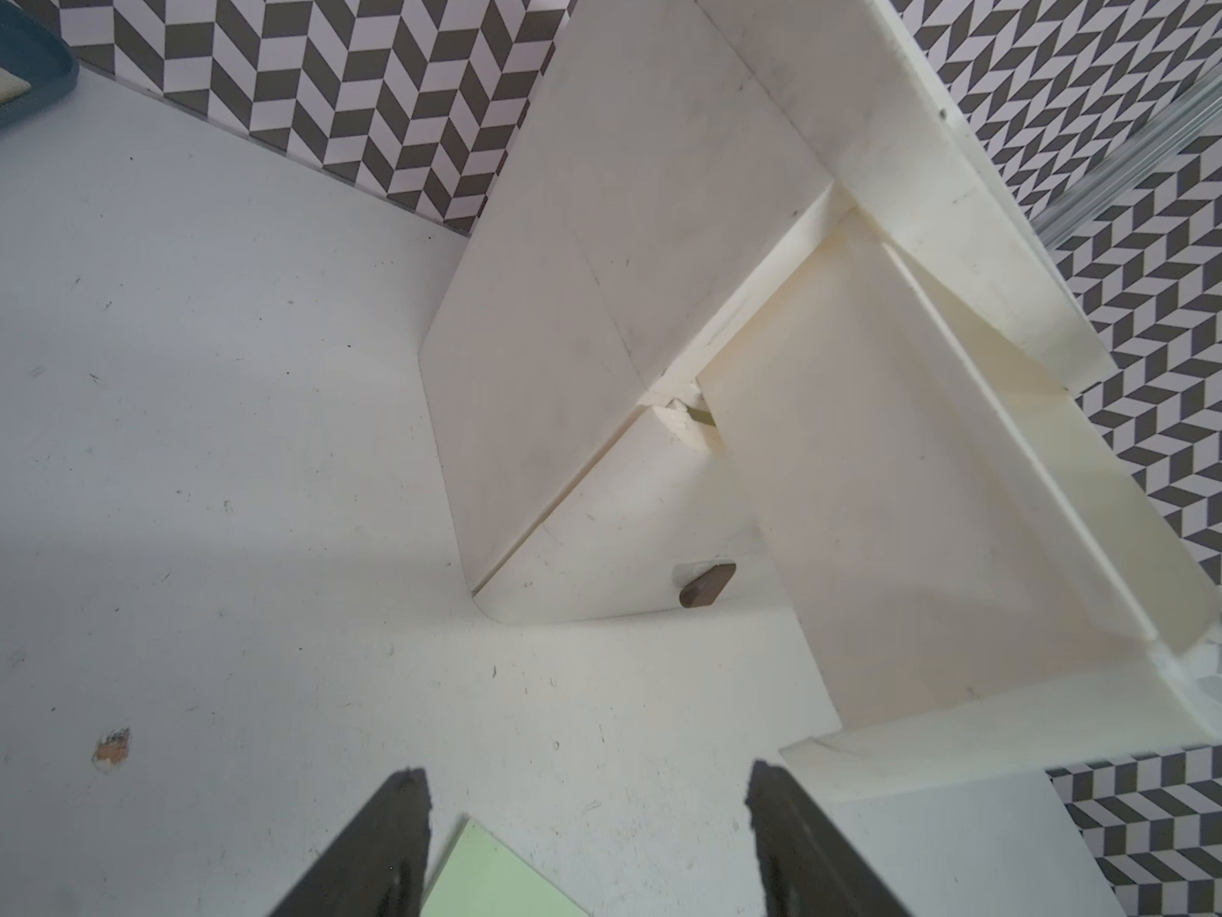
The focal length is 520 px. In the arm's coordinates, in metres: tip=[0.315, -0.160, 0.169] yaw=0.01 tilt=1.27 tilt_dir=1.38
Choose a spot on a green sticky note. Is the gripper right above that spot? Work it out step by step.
Green sticky note: at (488, 883)
Going straight down, the gripper lands at: (328, 877)
Error right in the picture: about 0.064 m
Error up in the picture: about 0.002 m
Picture right, in the arm's axes = (cos(yaw), sin(yaw)) = (cos(0.01), sin(0.01)) = (1.000, 0.010)
Picture up, in the arm's axes = (-sin(yaw), cos(yaw)) = (-0.010, 1.000)
Move = error right * picture right + error up * picture up = 0.064 * (1.000, 0.010) + 0.002 * (-0.010, 1.000) = (0.064, 0.003) m
Target = tip + move = (0.315, -0.160) + (0.064, 0.003) = (0.379, -0.157) m
Length of the move = sqrt(0.064^2 + 0.003^2) = 0.064 m
Lined up (within 0.02 m)? 0.064 >= 0.02, so no
